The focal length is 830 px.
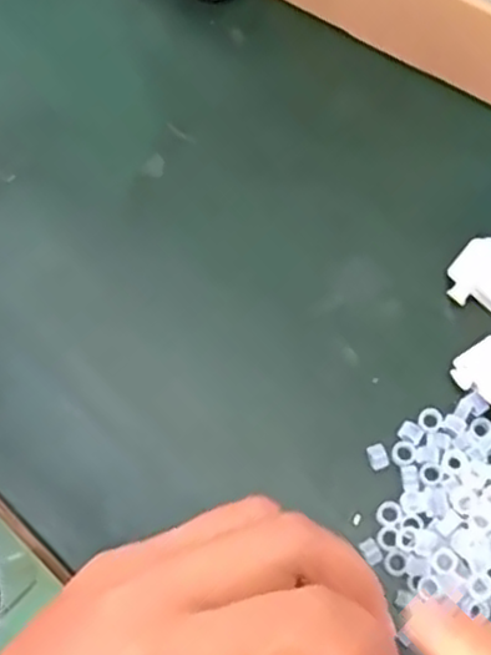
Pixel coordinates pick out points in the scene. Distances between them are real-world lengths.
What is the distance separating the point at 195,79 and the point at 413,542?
0.702 feet

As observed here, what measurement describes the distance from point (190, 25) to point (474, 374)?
200 millimetres

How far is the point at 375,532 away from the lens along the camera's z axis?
28.8cm

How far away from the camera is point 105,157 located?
0.353 m

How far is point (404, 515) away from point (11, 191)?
0.666ft

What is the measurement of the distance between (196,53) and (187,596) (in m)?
0.242

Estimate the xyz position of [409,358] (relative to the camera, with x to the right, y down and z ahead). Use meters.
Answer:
(0.064, 0.012, 0.314)

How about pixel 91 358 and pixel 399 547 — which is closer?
pixel 399 547

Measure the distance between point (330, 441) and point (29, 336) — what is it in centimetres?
12.2

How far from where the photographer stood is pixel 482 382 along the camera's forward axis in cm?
30.0

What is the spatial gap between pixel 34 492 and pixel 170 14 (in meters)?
0.213

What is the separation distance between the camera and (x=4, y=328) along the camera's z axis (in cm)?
33.1

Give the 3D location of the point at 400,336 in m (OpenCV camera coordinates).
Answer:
(0.061, 0.004, 0.319)

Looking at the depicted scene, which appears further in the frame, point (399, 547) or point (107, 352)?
point (107, 352)

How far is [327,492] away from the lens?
0.298 m

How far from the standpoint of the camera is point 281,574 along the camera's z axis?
223 mm

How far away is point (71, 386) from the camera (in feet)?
1.065

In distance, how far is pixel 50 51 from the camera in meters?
0.371

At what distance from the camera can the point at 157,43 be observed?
1.219ft

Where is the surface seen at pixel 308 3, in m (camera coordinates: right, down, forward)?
(0.029, -0.144, 0.371)
